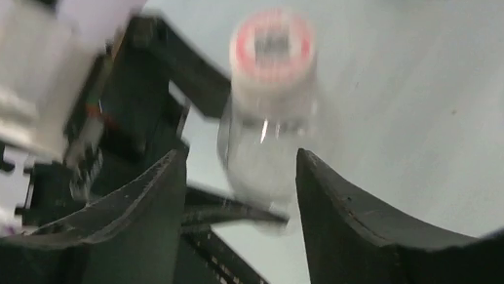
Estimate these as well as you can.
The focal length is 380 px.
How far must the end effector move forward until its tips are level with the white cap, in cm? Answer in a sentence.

The gripper's remaining advance to be level with the white cap is 1.3 cm.

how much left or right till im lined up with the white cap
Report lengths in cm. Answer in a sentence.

To be in line with the white cap, the fingertips should slide 1.1 cm right.

